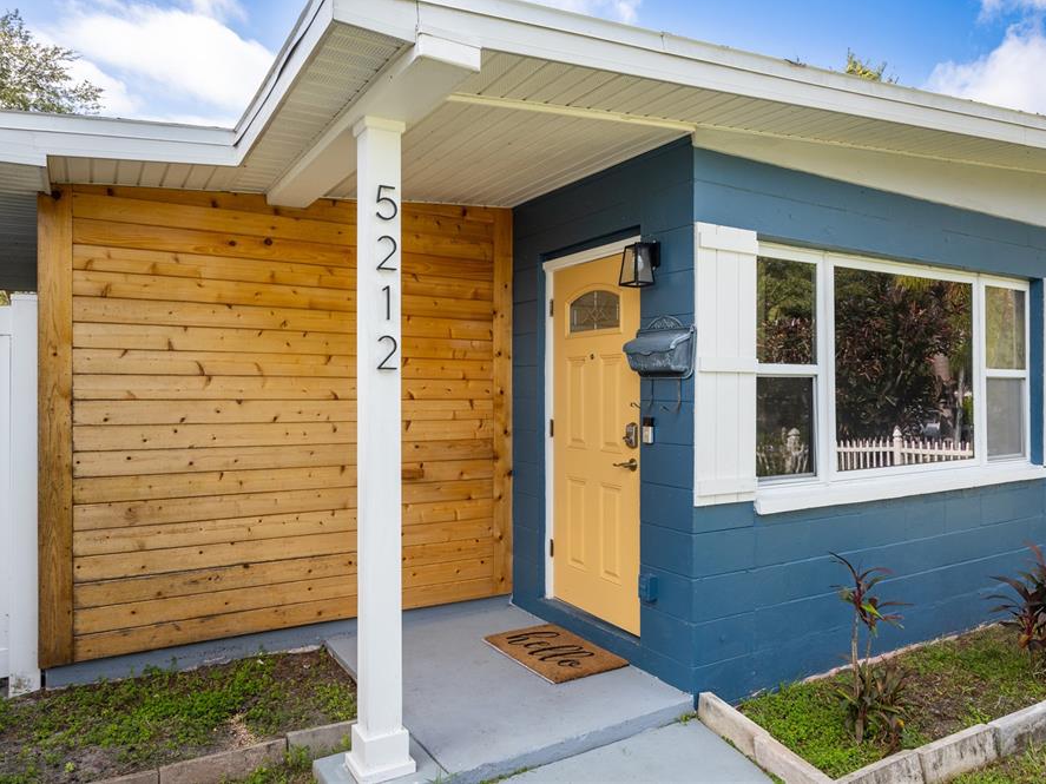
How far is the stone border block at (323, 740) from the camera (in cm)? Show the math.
Edge pixels: (287, 744), (351, 732)
Physical size ≈ 25.1 cm
Apparent size = √((351 − 287)² + (744 − 732)²) = 65 px
Focal length ≈ 730 px
Distance from the camera = focal length × physical size ÷ apparent size = 730 × 25.1 ÷ 65 = 281.9 cm
